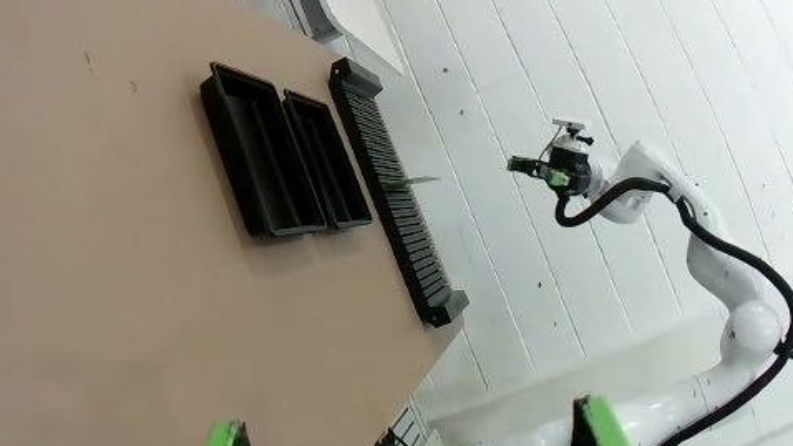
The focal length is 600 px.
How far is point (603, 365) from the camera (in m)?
2.05
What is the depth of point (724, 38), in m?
1.93
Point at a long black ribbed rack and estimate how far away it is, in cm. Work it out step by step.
Pixel: (355, 87)
Opposite edges: (342, 61), (449, 322)
Size in pixels = √((449 − 342)² + (322 − 61)²) = 282 px
Real size ≈ 47.4 cm
Distance from the camera = focal length × real size ÷ size in pixels = 600 × 47.4 ÷ 282 = 100.9 cm
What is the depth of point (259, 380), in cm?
49.2
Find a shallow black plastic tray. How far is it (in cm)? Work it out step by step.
Pixel: (311, 120)
Opposite edges: (301, 94), (354, 225)
Size in pixels = √((354 − 301)² + (225 − 94)²) = 141 px
Real size ≈ 19.0 cm
Distance from the camera = focal length × real size ÷ size in pixels = 600 × 19.0 ÷ 141 = 80.9 cm
